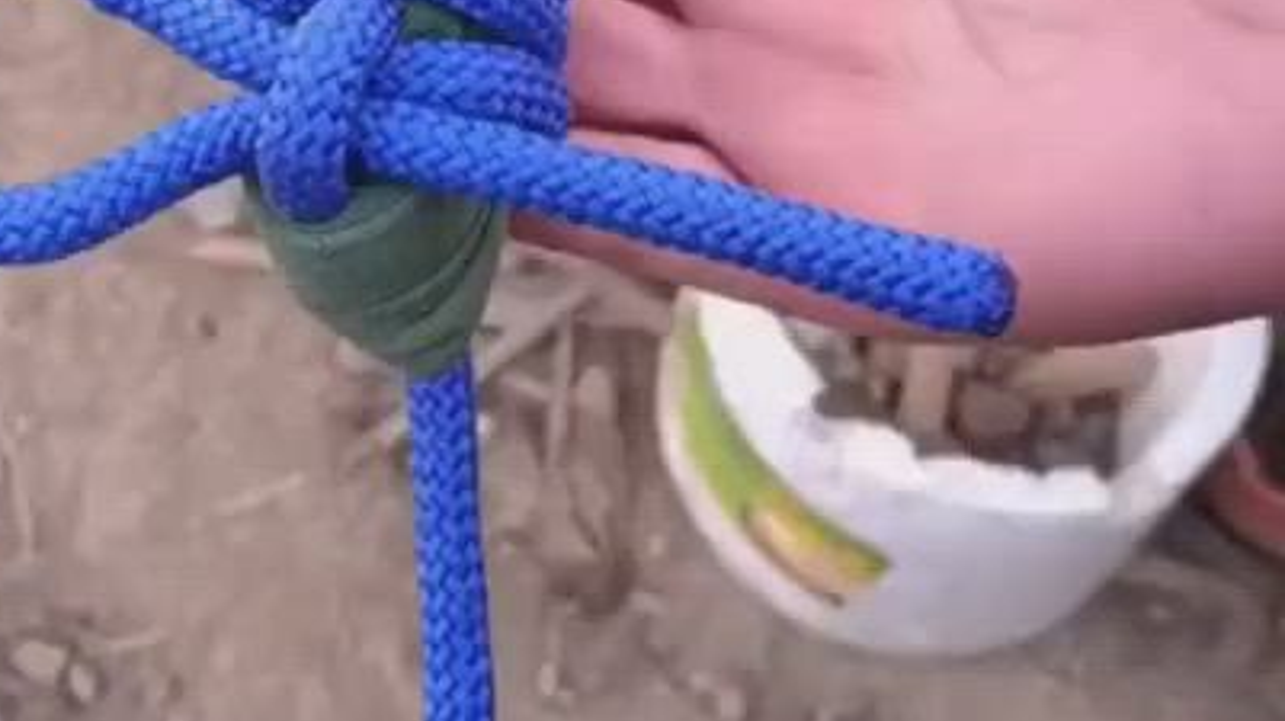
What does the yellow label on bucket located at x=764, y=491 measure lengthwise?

0.4 ft

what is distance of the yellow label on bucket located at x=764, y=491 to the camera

5.5 ft

